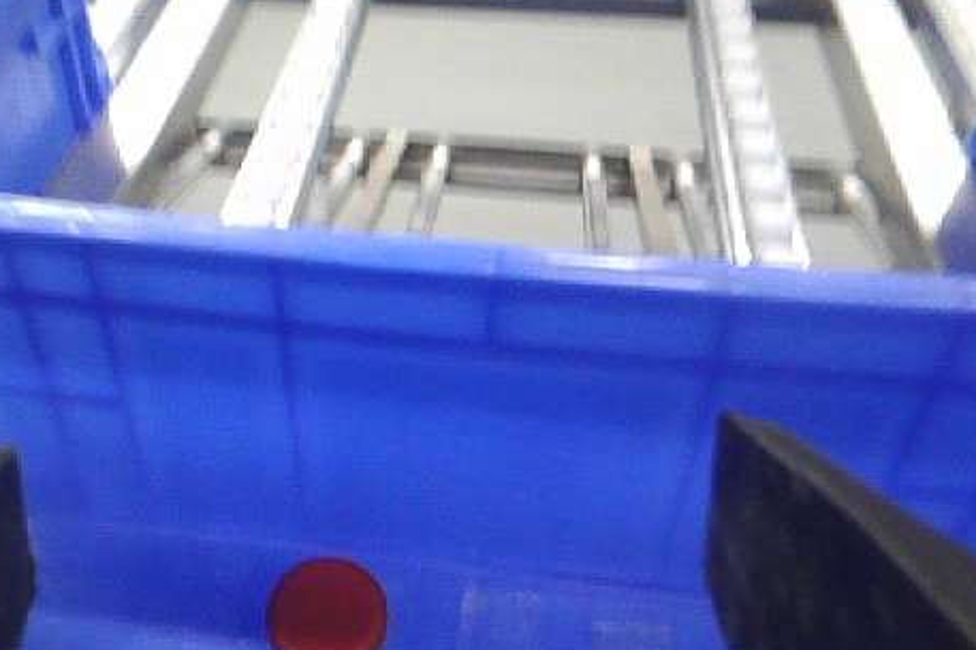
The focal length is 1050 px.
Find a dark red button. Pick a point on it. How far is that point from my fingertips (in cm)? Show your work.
Where the fingertips would meet: at (372, 512), depth ≈ 11.7 cm
Dark red button: at (325, 610), depth ≈ 33.5 cm
Ahead = object depth - fingertip depth = 33.5 - 11.7 = 21.8 cm
Right of the fingertips ≈ -0.9 cm
Down from the fingertips ≈ 9.1 cm
Straight-line distance = √(ahead² + right² + down²) = √(21.8² + (-0.9)² + 9.1²) = 23.6 cm
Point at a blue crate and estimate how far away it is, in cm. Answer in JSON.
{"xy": [477, 420], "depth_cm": 36.6}
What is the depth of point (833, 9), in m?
0.787
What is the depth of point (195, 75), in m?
0.724
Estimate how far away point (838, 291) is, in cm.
31.2
